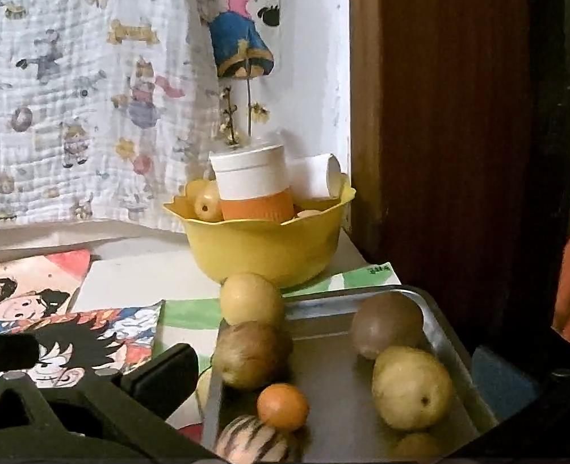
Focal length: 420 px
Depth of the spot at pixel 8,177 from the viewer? Measured from the camera, the spot at pixel 8,177 is 19.5 inches away.
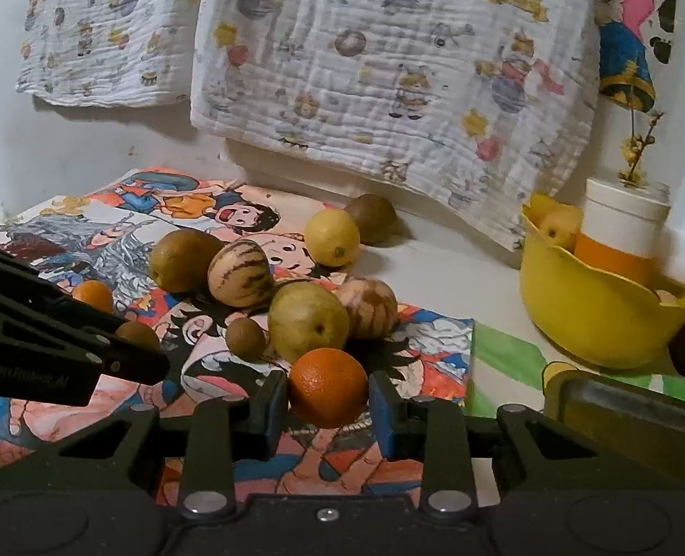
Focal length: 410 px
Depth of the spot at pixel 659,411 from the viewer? Measured from the camera, the spot at pixel 659,411 is 10.0 inches away.
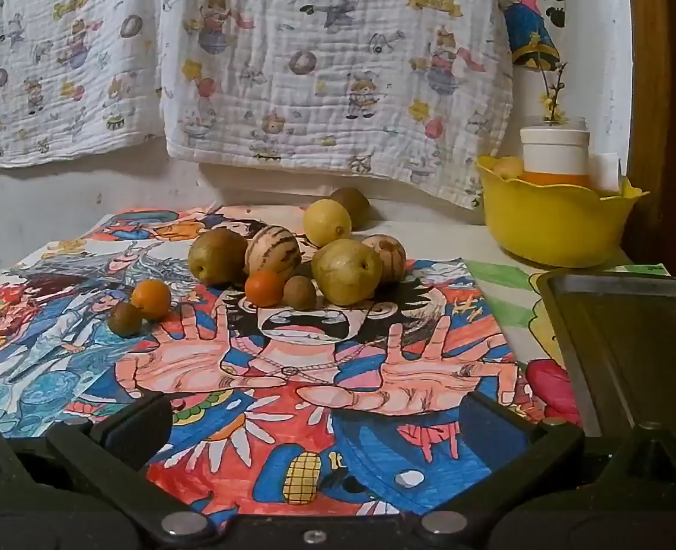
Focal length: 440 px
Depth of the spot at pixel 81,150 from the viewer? Measured from the camera, the spot at pixel 81,150 is 23.5 inches away.
